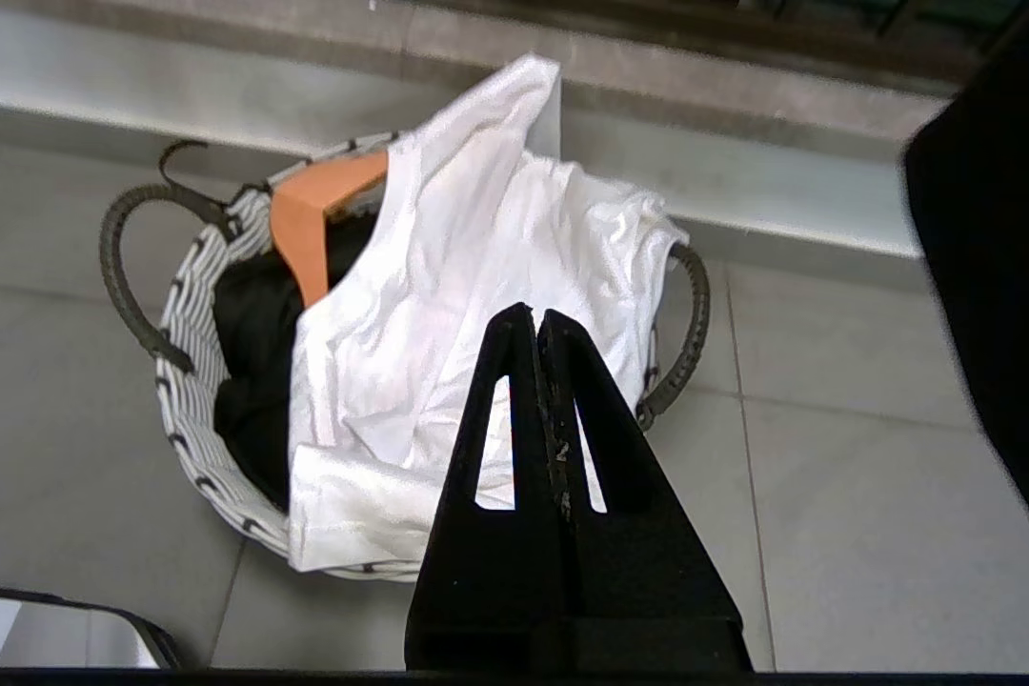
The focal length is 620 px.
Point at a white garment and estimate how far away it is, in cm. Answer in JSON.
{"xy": [504, 230], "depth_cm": 49.0}
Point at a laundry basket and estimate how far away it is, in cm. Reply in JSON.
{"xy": [233, 239], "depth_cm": 48.3}
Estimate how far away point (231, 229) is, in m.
0.477
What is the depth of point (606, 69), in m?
0.709
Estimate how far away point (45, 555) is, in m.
0.631
